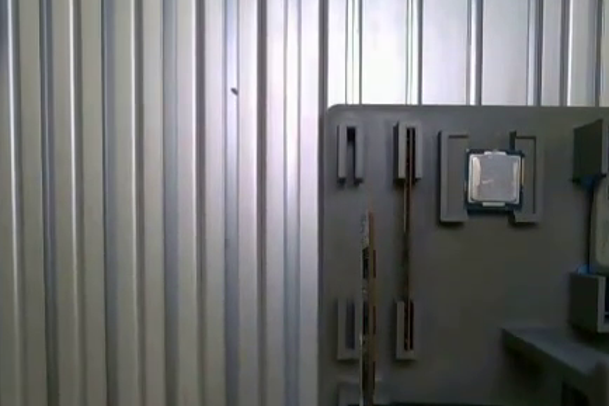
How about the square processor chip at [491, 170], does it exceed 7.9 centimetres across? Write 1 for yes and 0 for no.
0
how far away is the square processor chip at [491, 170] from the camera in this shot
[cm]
The camera is separated from the square processor chip at [491, 170] by 34.1 centimetres.
